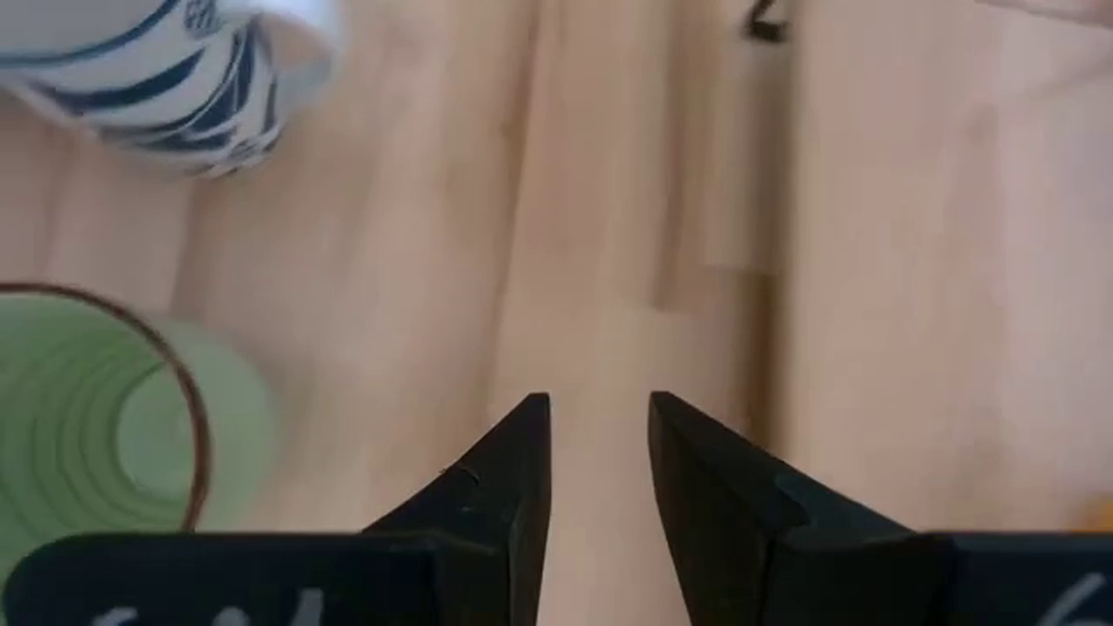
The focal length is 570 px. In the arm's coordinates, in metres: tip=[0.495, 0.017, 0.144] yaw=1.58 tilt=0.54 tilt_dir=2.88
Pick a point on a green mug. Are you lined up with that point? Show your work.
Green mug: pixel (141, 433)
Spot straight below the gripper: (523, 410)
Gap right in the image ~ -0.154 m
Gap up in the image ~ -0.011 m
Image right, in the arm's axes = (cos(yaw), sin(yaw)) = (cos(1.58), sin(1.58)) = (-0.009, 1.000)
Image up, in the arm's axes = (-sin(yaw), cos(yaw)) = (-1.000, -0.009)
Move = gap right * image right + gap up * image up = -0.154 * (-0.009, 1.000) + (-0.011) * (-1.000, -0.009) = (0.012, -0.154) m
Goal = tip + move = (0.495, 0.017) + (0.012, -0.154) = (0.507, -0.137) m
Distance to move = sqrt(0.012**2 + (-0.154)**2) = 0.154 m
Lined up (within 0.02 m)? 0.154 >= 0.02, so no
